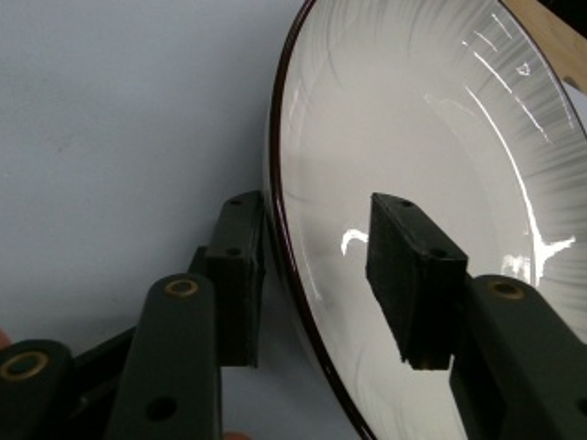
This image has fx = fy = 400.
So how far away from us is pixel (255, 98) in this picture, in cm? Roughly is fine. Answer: Roughly 12 cm.
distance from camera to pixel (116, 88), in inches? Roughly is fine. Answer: Roughly 4 in.
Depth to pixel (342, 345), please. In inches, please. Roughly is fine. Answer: Roughly 5 in.
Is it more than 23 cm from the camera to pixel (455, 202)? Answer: No.
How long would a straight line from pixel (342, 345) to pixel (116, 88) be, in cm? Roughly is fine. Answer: Roughly 9 cm.
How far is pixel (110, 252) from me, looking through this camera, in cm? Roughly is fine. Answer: Roughly 9 cm.
